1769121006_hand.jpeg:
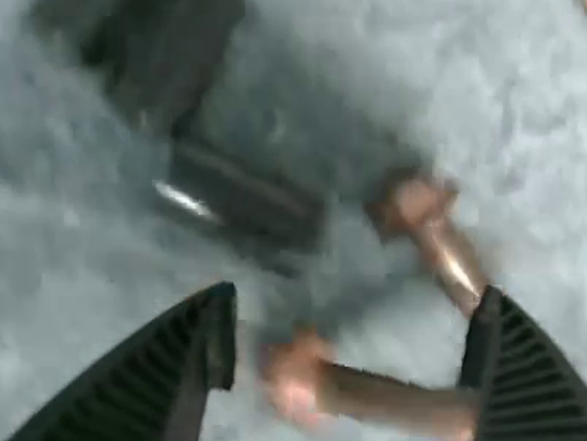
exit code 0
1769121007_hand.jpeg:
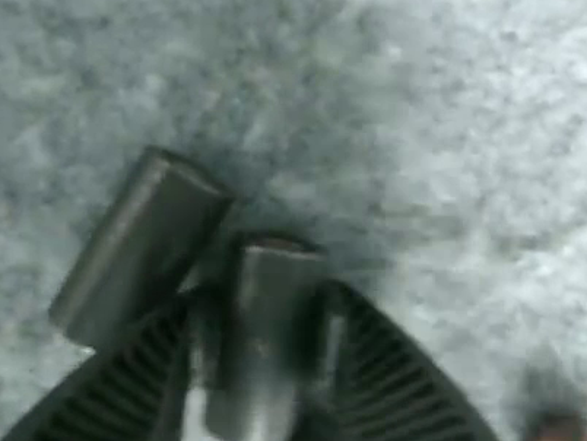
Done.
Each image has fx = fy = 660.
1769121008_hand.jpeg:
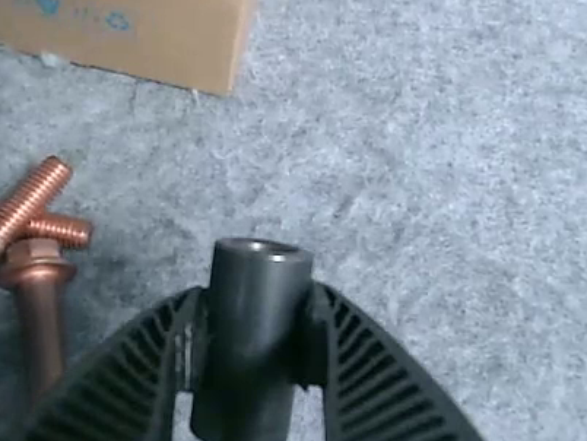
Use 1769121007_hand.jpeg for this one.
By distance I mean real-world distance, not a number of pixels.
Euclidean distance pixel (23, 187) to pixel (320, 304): 6 centimetres
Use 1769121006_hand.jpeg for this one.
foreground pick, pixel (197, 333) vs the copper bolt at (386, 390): pixel (197, 333)
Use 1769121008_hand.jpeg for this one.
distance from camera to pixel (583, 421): 19 centimetres
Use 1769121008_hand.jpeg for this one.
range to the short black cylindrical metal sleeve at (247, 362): 12 centimetres
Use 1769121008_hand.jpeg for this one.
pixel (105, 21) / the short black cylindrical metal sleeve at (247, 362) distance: 13 centimetres
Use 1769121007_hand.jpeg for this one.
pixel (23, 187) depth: 12 centimetres
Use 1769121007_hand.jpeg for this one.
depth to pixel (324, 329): 11 centimetres
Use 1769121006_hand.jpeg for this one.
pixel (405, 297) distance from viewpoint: 15 centimetres
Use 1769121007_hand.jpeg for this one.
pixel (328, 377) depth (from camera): 11 centimetres
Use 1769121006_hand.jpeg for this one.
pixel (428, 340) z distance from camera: 15 centimetres
